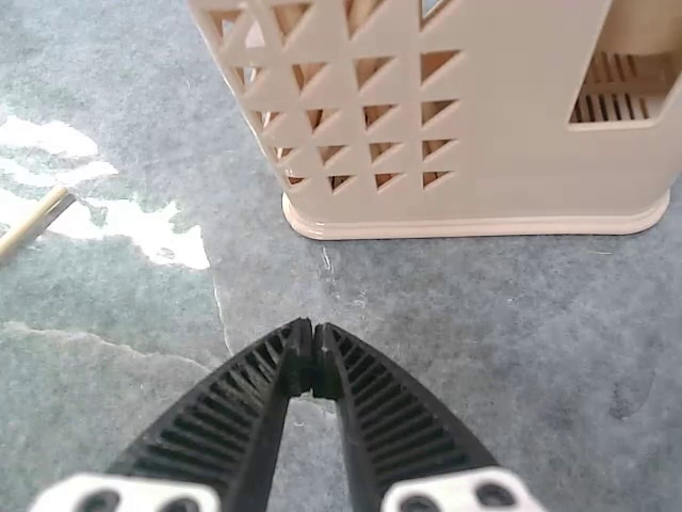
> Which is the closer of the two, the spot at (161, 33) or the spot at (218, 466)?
the spot at (218, 466)
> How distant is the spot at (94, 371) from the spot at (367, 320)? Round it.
about 10 centimeters
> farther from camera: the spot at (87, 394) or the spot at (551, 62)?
the spot at (87, 394)
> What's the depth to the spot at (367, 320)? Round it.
about 17 centimeters
